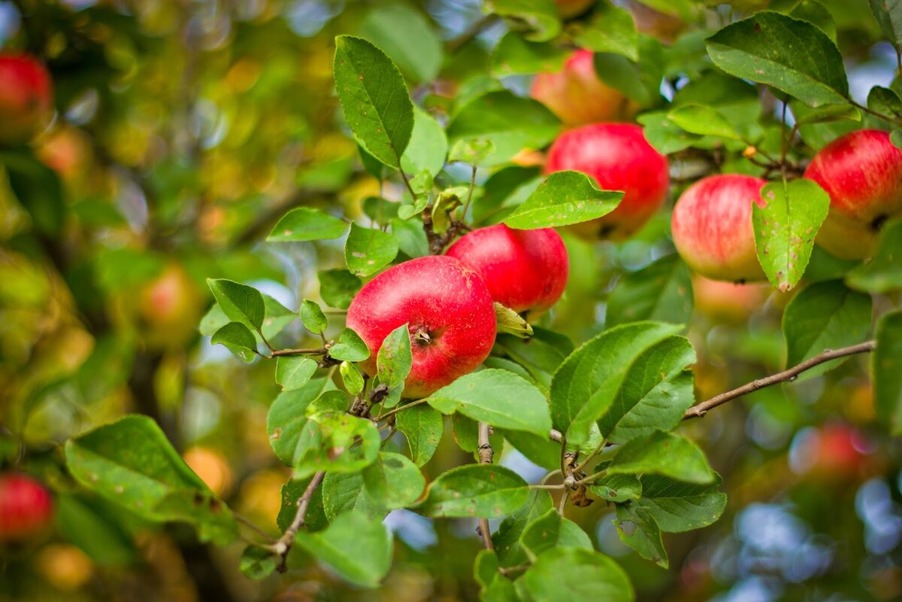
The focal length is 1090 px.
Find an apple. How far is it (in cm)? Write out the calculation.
Location: (428, 318)
Edges: (358, 293), (493, 344)
Apparent size = sqrt((493 - 358)^2 + (344 - 293)^2) = 144 px
True size ≈ 7.0 cm
Depth = focal length * true size / apparent size = 1090 * 7.0 / 144 = 53.0 cm
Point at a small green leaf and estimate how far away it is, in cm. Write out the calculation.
Location: (788, 229)
Edges: (775, 286), (800, 177)
Apparent size = sqrt((800 - 775)^2 + (286 - 177)^2) = 112 px
True size ≈ 5.7 cm
Depth = focal length * true size / apparent size = 1090 * 5.7 / 112 = 55.5 cm
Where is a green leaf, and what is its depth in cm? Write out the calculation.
Location: (147, 476)
Edges: (75, 437), (237, 530)
Apparent size = sqrt((237 - 75)^2 + (530 - 437)^2) = 187 px
True size ≈ 7.8 cm
Depth = focal length * true size / apparent size = 1090 * 7.8 / 187 = 45.5 cm
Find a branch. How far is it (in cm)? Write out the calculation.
Location: (776, 378)
Edges: (682, 415), (876, 342)
Apparent size = sqrt((876 - 682)^2 + (415 - 342)^2) = 207 px
True size ≈ 9.7 cm
Depth = focal length * true size / apparent size = 1090 * 9.7 / 207 = 51.1 cm
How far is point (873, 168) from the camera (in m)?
0.574
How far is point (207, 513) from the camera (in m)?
0.447
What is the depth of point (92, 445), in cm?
45.8
